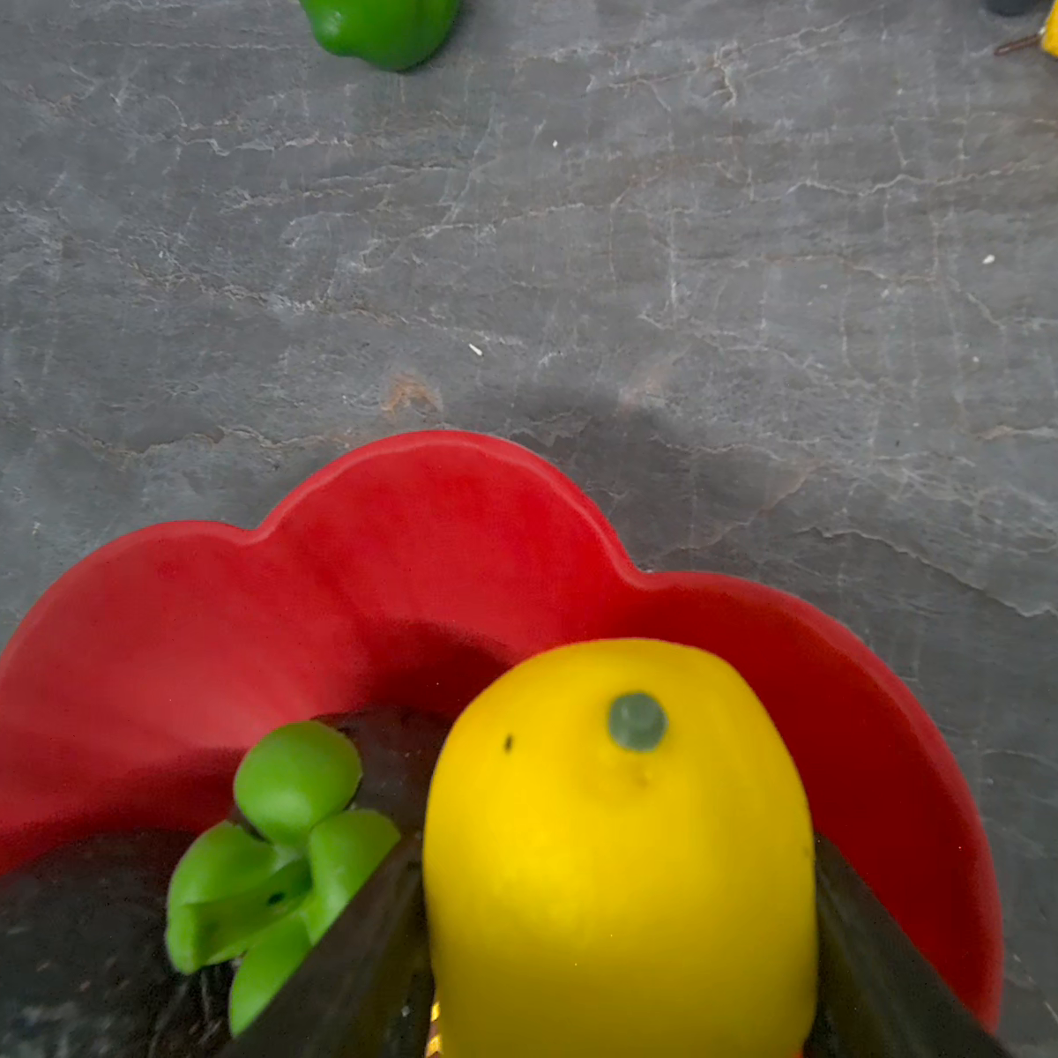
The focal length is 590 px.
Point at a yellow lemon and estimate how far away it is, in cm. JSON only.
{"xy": [619, 825], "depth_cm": 6.3}
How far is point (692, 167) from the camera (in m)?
0.187
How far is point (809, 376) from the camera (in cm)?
16.7
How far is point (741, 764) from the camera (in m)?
0.070
